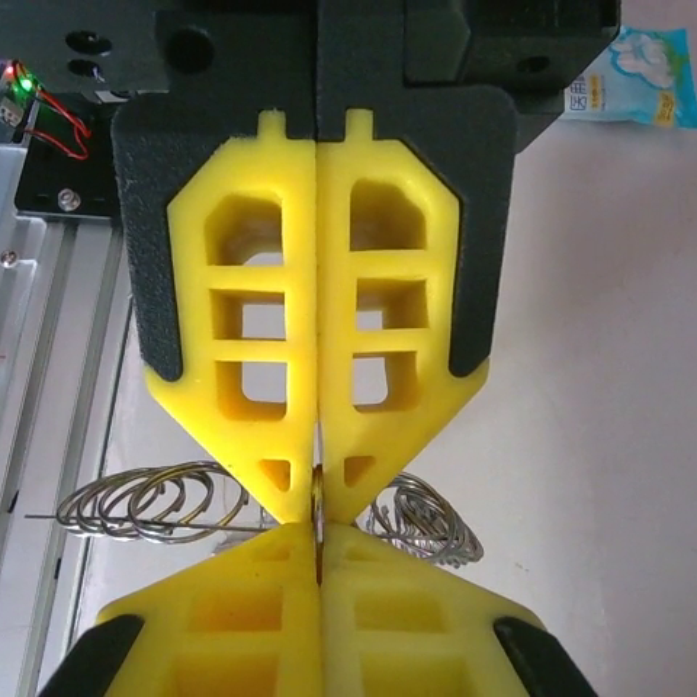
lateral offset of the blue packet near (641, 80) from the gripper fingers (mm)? For the blue packet near (641, 80): 219 mm right.
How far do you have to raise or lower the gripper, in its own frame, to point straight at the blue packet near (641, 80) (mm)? Approximately 62 mm up.
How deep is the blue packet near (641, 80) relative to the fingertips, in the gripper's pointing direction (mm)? Still 357 mm.
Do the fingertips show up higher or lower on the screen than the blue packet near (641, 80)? The fingertips are lower in the photo.
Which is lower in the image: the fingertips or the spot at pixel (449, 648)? The spot at pixel (449, 648) is lower in the image.
